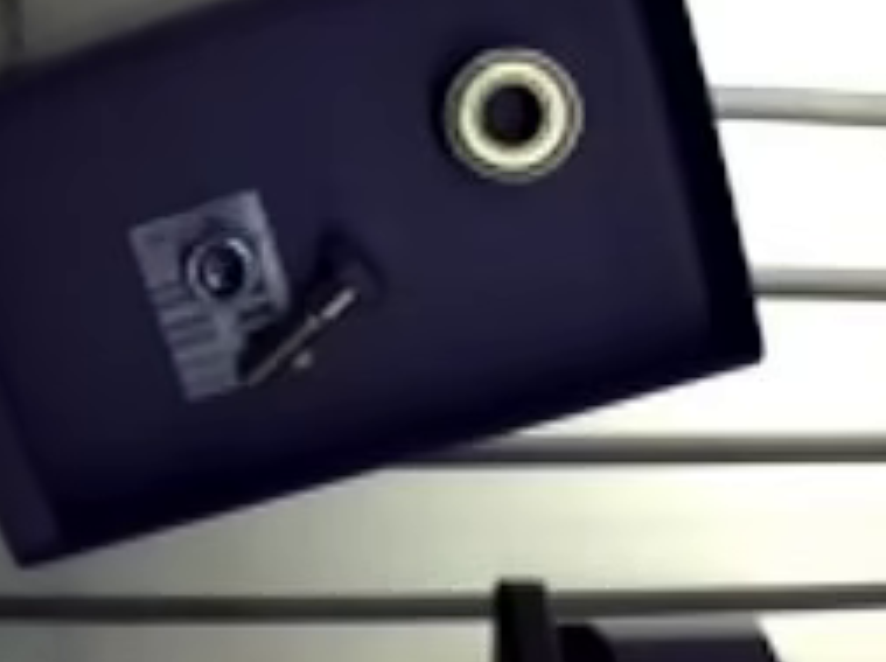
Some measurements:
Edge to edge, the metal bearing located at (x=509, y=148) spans 0.034 m.
